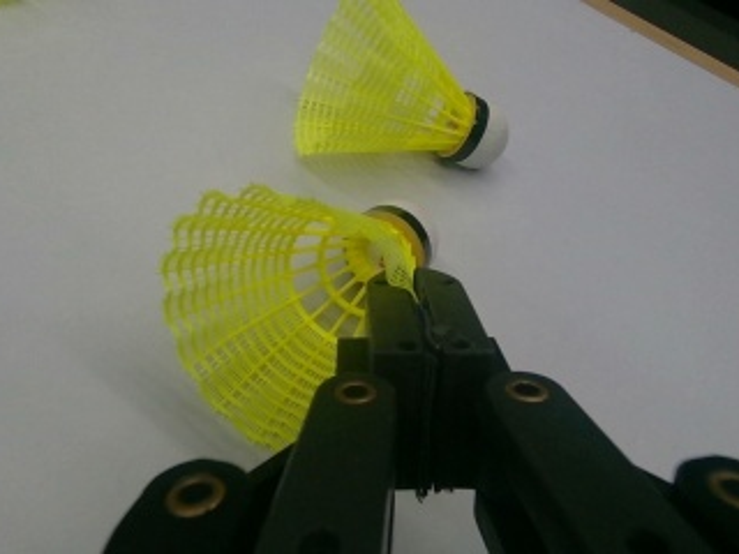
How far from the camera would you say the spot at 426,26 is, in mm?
roughly 278 mm

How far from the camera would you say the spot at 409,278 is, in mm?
roughly 112 mm

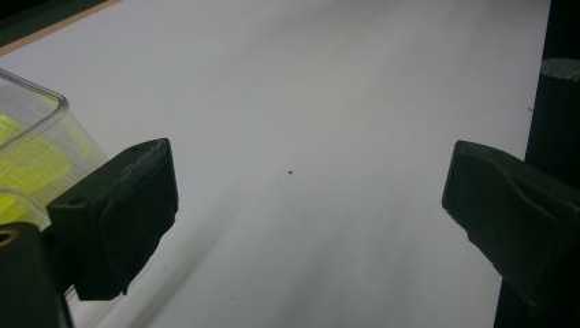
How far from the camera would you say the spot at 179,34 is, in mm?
roughly 331 mm

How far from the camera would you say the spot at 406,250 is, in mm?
roughly 141 mm

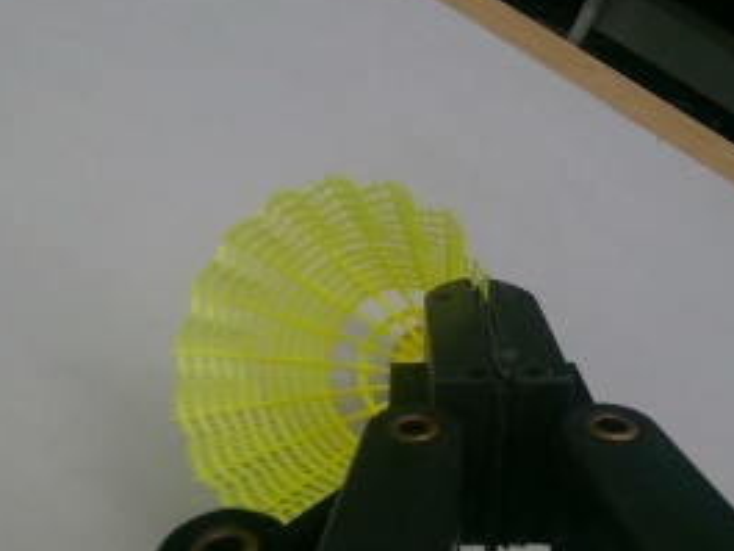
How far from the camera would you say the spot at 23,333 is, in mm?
roughly 153 mm

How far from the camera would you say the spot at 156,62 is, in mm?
roughly 233 mm

